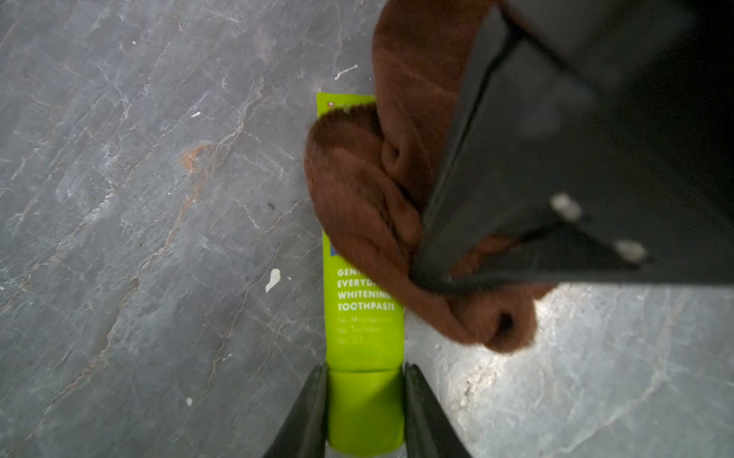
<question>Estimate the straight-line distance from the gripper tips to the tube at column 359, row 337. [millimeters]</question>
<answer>About 18 millimeters.</answer>
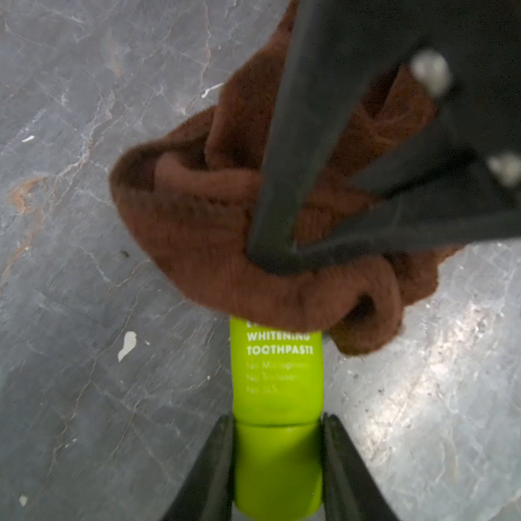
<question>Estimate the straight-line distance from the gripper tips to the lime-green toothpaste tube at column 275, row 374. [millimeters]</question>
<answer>About 21 millimeters.</answer>
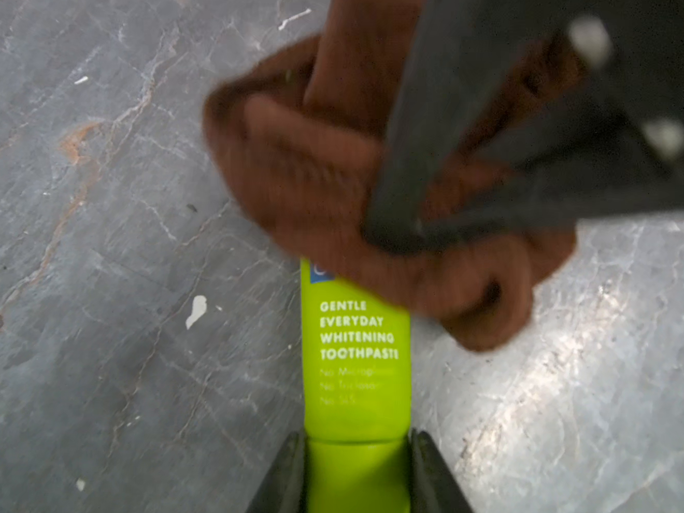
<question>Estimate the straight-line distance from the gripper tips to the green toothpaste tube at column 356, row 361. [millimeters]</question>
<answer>About 24 millimeters.</answer>
